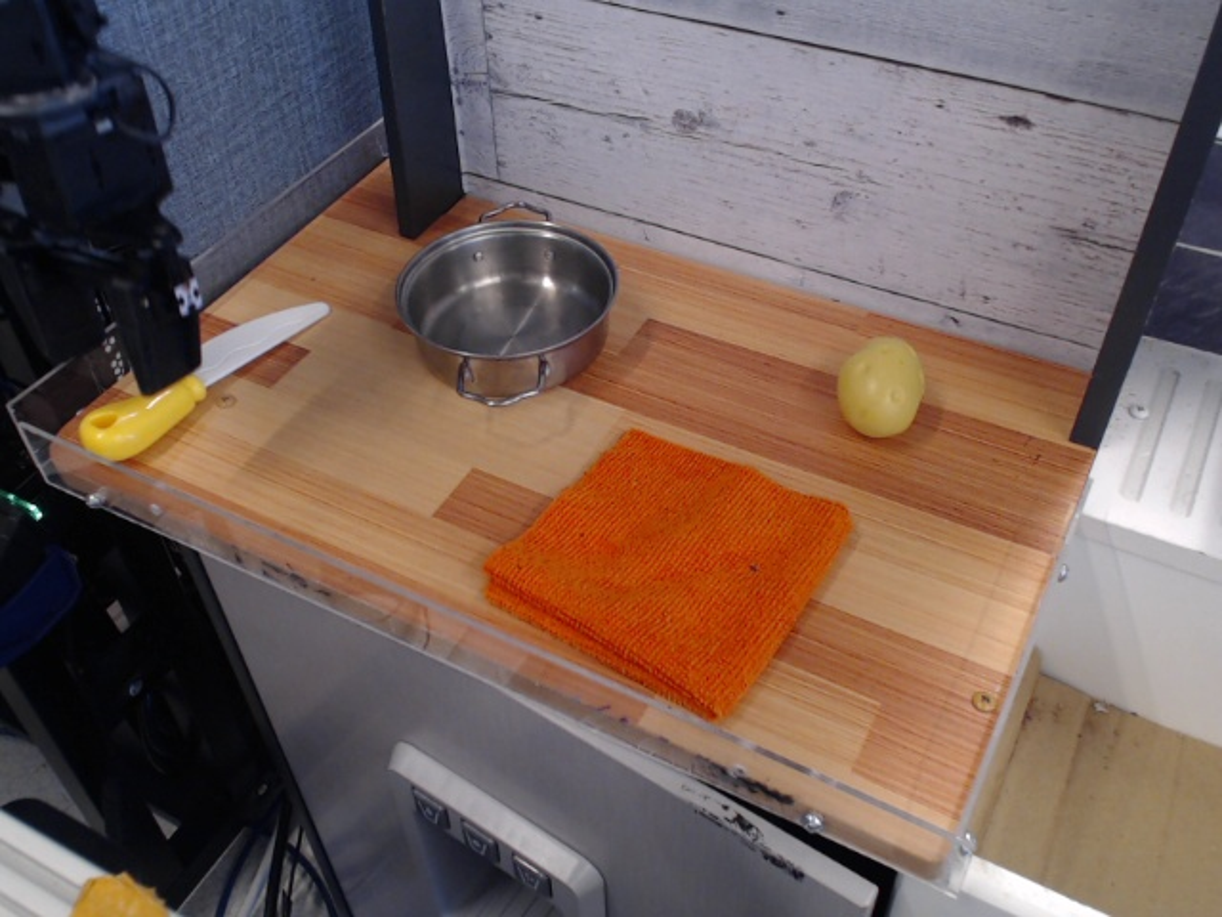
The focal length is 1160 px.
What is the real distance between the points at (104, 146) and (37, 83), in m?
0.031
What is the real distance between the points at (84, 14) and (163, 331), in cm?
11.1
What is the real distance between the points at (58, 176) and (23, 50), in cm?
4.1
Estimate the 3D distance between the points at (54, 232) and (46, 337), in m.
0.060
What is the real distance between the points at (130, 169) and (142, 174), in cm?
0.5
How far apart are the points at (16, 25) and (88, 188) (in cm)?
5.7
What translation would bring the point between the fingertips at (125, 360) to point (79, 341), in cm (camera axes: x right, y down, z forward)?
-2.3, -0.9, 1.1
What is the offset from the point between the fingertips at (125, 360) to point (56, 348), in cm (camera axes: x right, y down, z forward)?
-2.8, -0.5, 0.2
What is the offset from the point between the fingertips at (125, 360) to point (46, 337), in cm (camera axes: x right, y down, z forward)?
-3.0, -0.9, -0.3
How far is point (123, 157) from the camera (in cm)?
41.6
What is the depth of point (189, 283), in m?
0.412
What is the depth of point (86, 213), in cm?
40.9
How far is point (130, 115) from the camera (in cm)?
41.4
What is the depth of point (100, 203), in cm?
41.3
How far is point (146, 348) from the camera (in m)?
0.419
